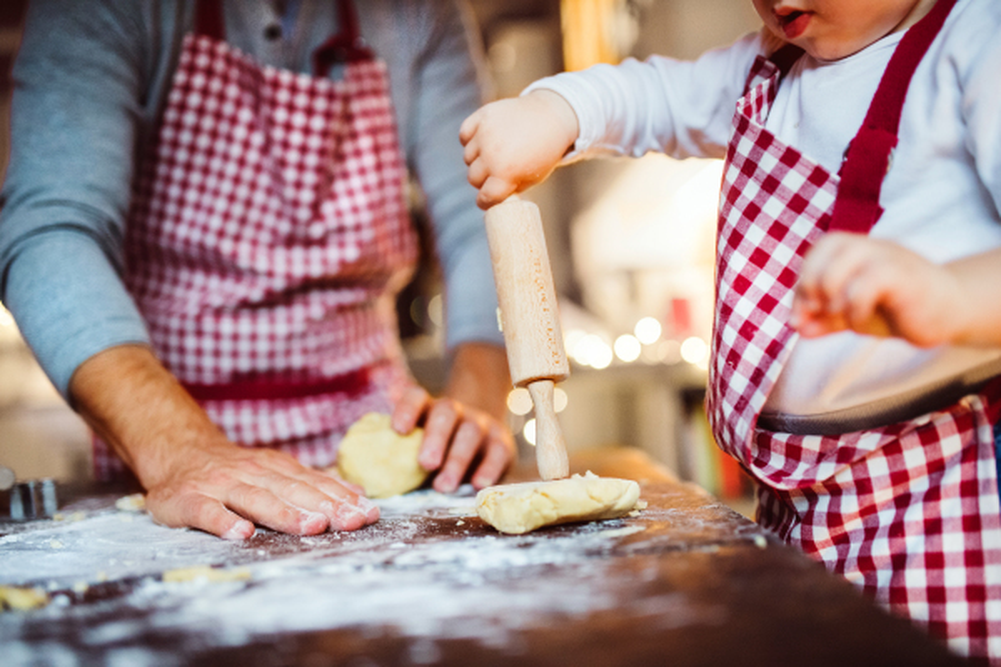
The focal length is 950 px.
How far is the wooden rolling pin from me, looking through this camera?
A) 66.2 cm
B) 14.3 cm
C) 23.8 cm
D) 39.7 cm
A)
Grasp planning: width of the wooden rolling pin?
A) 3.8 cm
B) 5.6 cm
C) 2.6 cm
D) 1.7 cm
A)
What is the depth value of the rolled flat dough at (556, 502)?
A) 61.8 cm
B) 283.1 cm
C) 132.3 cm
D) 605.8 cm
A)
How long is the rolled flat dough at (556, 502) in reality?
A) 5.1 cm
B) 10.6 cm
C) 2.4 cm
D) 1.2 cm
B)
